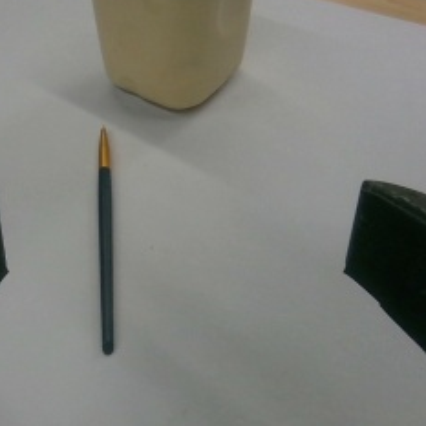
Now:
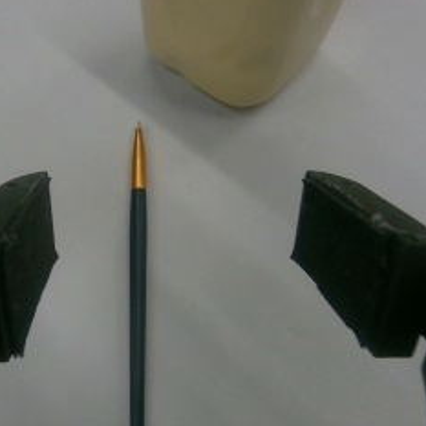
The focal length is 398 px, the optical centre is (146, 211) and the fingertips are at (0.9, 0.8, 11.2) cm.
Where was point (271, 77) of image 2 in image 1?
[200, 80]
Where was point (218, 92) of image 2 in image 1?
[163, 98]
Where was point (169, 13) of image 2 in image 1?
[118, 43]
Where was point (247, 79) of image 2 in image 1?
[183, 83]
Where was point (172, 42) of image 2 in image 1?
[124, 65]
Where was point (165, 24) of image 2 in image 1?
[117, 52]
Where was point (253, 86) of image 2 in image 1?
[187, 88]
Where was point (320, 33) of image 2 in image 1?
[236, 53]
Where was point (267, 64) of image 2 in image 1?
[195, 70]
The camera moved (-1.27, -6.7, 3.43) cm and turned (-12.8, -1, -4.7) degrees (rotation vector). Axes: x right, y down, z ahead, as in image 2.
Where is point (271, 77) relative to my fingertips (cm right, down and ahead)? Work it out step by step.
Same point in image 1: (200, 80)
Lens distortion: small
Without the rotation = (200, 80) rotated by (12.8, 1, 4.7) degrees = (229, -23)
Disparity in y = -23 - 77 = -100 px
Pixels from centre = -23 - 211 = -234 px
Depth = (focal length * move down - pixels from centre * move ahead) / disparity = (398 * (-6.7) - (-234) * 3.43) / (-100) = (-2666.6 - (-802.62)) / (-100) = -1863.98 / (-100) = 18.6 cm
Right of the camera = (x - centre x) * depth / focal length = (271 - 146) * 18.6 / 398 = 5.8 cm
Down from the camera = (y - centre y) * depth / focal length = (77 - 211) * 18.6 / 398 = -6.3 cm
Offset = (right, down, depth) - fingertips = (5.8, -6.3, 18.6) - (0.9, 0.8, 11.2) = (4.9, -7.1, 7.4) cm
Between the fingers? no
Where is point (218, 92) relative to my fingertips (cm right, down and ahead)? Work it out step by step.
Same point in image 1: (163, 98)
Lens distortion: small
Without the rotation = (163, 98) rotated by (12.8, 1, 4.7) degrees = (186, -4)
Disparity in y = -4 - 92 = -96 px
Pixels from centre = -4 - 211 = -215 px
Depth = (focal length * move down - pixels from centre * move ahead) / disparity = (398 * (-6.7) - (-215) * 3.43) / (-96) = (-2666.6 - (-737.45)) / (-96) = -1929.15 / (-96) = 20.1 cm
Right of the camera = (x - centre x) * depth / focal length = (218 - 146) * 20.1 / 398 = 3.6 cm
Down from the camera = (y - centre y) * depth / focal length = (92 - 211) * 20.1 / 398 = -6.0 cm
Offset = (right, down, depth) - fingertips = (3.6, -6.0, 20.1) - (0.9, 0.8, 11.2) = (2.7, -6.8, 8.9) cm
Between the fingers? no
